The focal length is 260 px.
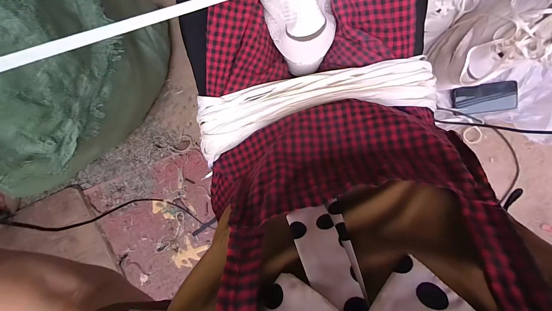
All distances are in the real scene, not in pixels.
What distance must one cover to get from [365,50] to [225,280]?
308 mm

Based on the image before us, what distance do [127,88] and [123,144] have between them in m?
0.295

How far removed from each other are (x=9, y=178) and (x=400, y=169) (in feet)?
2.055

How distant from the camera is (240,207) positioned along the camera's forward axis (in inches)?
9.80

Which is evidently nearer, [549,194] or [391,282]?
[391,282]

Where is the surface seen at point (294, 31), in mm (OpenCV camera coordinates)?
(24, -157, 326)

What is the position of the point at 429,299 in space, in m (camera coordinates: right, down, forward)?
(0.091, 0.086, 0.153)

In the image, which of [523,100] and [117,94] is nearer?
[117,94]

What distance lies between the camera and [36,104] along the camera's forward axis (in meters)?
0.421

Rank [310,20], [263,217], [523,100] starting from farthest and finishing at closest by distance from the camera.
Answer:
[523,100] → [310,20] → [263,217]

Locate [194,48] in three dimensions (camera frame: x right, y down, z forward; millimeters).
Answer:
(-118, -153, 370)

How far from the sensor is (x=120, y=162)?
2.708 feet

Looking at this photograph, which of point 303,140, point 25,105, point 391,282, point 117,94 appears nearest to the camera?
point 391,282

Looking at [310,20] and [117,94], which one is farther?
[117,94]

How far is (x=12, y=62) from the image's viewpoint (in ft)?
0.583

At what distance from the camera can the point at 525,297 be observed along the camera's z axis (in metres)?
0.150

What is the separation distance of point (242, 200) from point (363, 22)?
10.27 inches

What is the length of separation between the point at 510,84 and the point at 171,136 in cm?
96.2

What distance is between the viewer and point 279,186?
0.244 metres

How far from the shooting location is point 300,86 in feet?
1.158

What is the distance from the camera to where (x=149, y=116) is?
32.13 inches

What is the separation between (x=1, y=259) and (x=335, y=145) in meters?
0.366

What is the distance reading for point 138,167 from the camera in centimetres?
81.5
